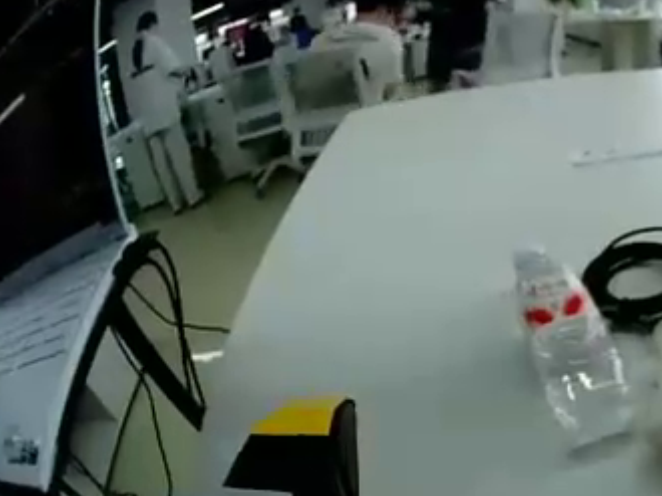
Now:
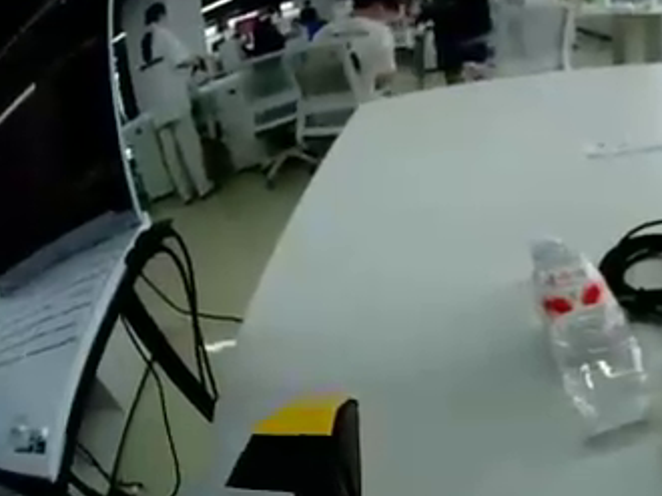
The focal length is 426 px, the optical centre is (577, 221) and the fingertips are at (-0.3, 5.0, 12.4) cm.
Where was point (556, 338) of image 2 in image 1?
[538, 349]
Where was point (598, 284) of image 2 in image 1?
[580, 294]
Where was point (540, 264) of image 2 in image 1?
[523, 274]
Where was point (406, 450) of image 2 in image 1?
[394, 458]
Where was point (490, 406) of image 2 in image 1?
[474, 417]
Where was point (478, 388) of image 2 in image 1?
[462, 398]
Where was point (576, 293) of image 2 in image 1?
[557, 303]
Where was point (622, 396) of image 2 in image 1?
[604, 408]
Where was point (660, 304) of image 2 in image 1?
[644, 313]
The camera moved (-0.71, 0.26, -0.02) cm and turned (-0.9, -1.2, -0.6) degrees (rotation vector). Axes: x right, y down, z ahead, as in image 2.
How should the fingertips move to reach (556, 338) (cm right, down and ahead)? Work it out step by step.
In image 1: (538, 349)
Lens distortion: too large to triangulate
Estimated depth ~ 27.3 cm
Right of the camera ~ -1.4 cm
Down from the camera ~ 7.7 cm
From the fingertips = (right, down, depth) - fingertips = (-1.4, 7.7, 27.3) - (-0.3, 5.0, 12.4) = (-1.1, 2.7, 14.9) cm
Between the fingers? no
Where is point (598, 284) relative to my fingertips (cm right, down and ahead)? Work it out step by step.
In image 1: (580, 294)
Lens distortion: small
Without the rotation = (580, 294) rotated by (0.9, 1.2, 0.6) degrees = (588, 287)
Parallax in x = 588 - 598 = -10 px
Pixels from centre = 588 - 577 = 11 px
Depth = (focal length * move right - pixels from centre * move ahead) / parallax = (426 * (-0.71) - 11 * (-0.02)) / (-10) = (-302.46 - (-0.22)) / (-10) = -302.24 / (-10) = 30.2 cm
Right of the camera = (x - centre x) * depth / focal length = (598 - 577) * 30.2 / 426 = 1.5 cm
Down from the camera = (y - centre y) * depth / focal length = (284 - 221) * 30.2 / 426 = 4.5 cm
From the fingertips = (right, down, depth) - fingertips = (1.5, 4.5, 30.2) - (-0.3, 5.0, 12.4) = (1.8, -0.5, 17.8) cm
Between the fingers? no
